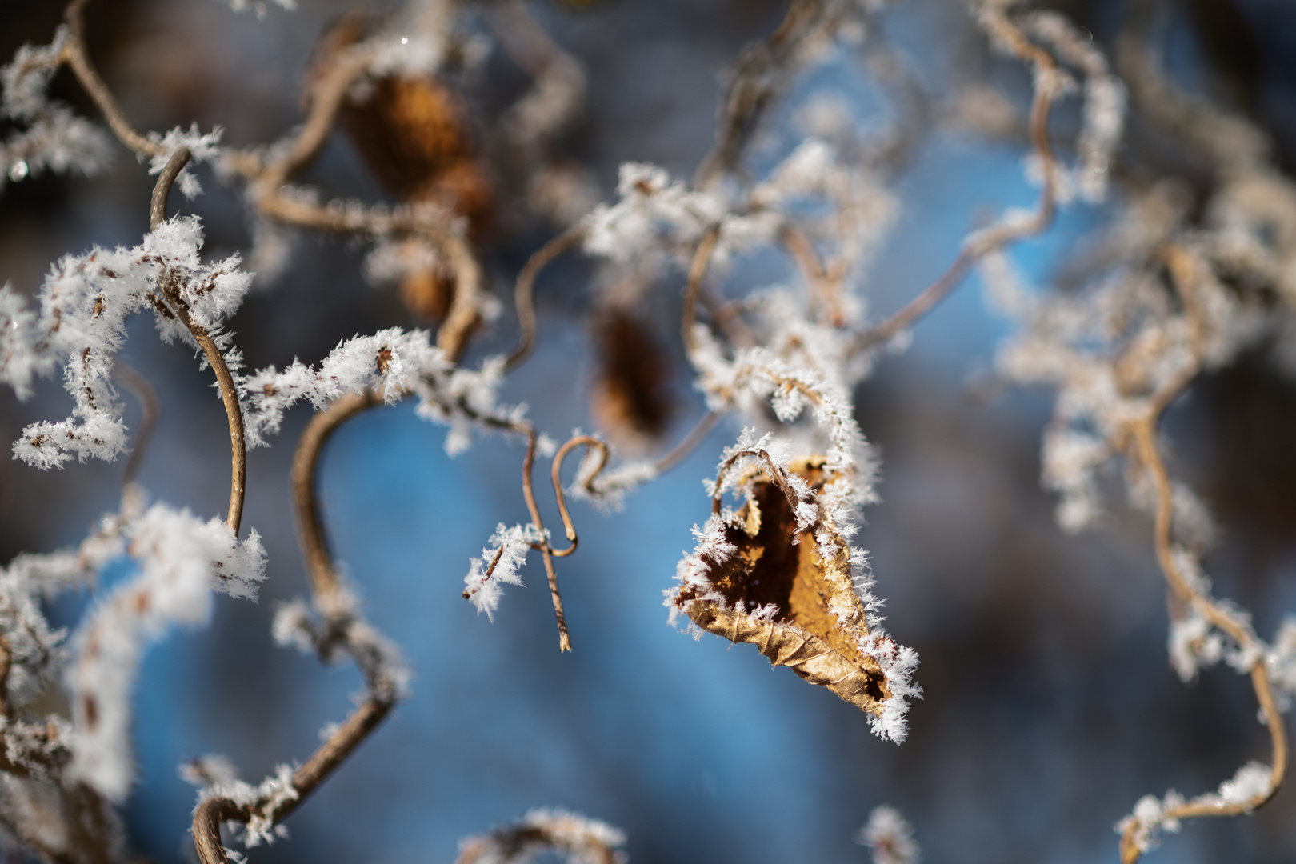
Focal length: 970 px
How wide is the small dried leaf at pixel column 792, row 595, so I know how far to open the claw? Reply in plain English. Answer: Edge to edge, the small dried leaf at pixel column 792, row 595 spans 2.6 cm.
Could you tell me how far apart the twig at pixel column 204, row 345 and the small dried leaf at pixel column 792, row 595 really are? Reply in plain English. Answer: Measured point to point, the twig at pixel column 204, row 345 and the small dried leaf at pixel column 792, row 595 are 10.9 cm apart.
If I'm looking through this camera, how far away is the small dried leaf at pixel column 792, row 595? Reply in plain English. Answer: The distance from the camera to the small dried leaf at pixel column 792, row 595 is 17.5 cm.
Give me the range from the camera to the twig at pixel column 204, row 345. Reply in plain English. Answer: Relative to the camera, the twig at pixel column 204, row 345 sits at a depth of 15.9 cm.
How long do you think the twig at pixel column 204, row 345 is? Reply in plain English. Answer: Taking its longest dimension, the twig at pixel column 204, row 345 measures about 6.3 cm.
